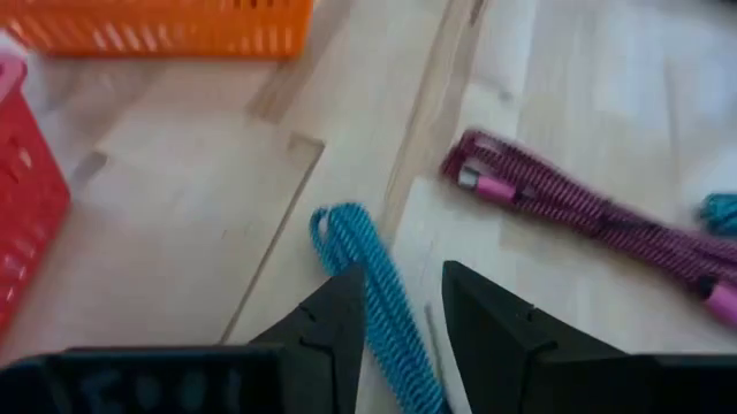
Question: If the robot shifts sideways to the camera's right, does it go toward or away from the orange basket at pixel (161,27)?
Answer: away from

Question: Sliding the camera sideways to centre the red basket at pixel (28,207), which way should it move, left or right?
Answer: left

